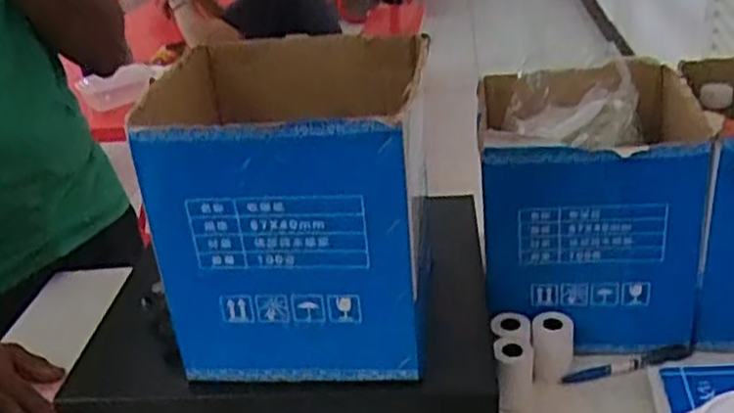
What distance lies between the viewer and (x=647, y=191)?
2.082ft

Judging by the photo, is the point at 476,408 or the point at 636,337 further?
the point at 636,337

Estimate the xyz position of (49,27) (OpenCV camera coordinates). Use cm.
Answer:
(-40.5, -22.8, 95.8)

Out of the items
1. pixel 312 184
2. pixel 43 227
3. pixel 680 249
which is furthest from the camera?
pixel 43 227

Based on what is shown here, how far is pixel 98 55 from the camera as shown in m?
1.040

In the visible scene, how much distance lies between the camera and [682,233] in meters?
0.656

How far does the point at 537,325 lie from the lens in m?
0.705

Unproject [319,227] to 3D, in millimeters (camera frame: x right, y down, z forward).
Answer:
(-34, 15, 538)

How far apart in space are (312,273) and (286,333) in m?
0.060

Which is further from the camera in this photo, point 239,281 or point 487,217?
point 487,217

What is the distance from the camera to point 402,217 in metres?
0.527

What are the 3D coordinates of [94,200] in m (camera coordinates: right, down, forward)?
(-0.351, -0.008, 0.968)

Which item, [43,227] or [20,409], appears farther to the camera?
[43,227]

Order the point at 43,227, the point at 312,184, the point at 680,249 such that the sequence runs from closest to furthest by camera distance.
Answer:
the point at 312,184, the point at 680,249, the point at 43,227

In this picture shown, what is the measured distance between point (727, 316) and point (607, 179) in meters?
0.190

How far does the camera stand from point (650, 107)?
708mm

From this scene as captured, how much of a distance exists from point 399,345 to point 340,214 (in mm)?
125

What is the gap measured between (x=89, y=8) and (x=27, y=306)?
379 millimetres

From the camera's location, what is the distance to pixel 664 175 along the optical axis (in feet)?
2.053

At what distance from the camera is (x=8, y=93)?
0.849 meters

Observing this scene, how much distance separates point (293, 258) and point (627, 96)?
0.374 meters

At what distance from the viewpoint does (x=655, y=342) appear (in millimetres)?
718

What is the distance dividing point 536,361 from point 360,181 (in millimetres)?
288
